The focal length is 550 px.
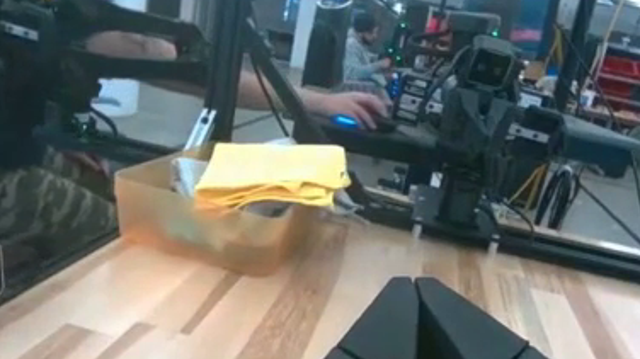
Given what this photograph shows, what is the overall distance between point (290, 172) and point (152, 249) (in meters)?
0.162

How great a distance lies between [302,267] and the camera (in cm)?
59.2

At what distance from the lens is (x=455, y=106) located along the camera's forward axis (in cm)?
59.3

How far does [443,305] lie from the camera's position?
0.087 meters

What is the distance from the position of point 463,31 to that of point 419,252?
0.275 m

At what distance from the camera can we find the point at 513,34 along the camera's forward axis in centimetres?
114.7

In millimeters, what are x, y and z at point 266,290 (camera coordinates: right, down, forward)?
(-50, 106, 531)

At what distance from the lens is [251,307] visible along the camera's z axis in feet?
1.621

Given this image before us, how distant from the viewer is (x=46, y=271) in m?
0.491

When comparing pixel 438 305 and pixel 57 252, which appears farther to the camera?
pixel 57 252

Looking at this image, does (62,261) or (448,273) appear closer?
(62,261)

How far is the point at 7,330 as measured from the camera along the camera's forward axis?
0.407 metres

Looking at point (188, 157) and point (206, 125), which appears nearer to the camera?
point (188, 157)

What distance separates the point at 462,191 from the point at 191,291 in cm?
40.9

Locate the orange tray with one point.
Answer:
(205,225)

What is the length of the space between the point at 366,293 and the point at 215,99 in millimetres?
379

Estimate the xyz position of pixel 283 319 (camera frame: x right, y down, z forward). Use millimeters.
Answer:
(-31, 122, 483)

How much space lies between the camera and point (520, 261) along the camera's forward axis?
73.0 cm
